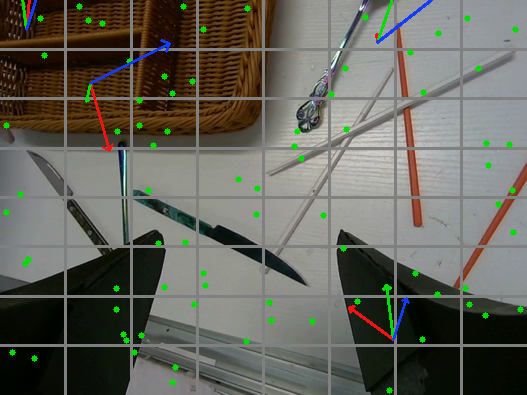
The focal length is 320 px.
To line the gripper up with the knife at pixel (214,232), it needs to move 4.8cm to the left.
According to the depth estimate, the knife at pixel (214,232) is 34.9cm from the camera.
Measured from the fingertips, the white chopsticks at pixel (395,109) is 21.3cm away.
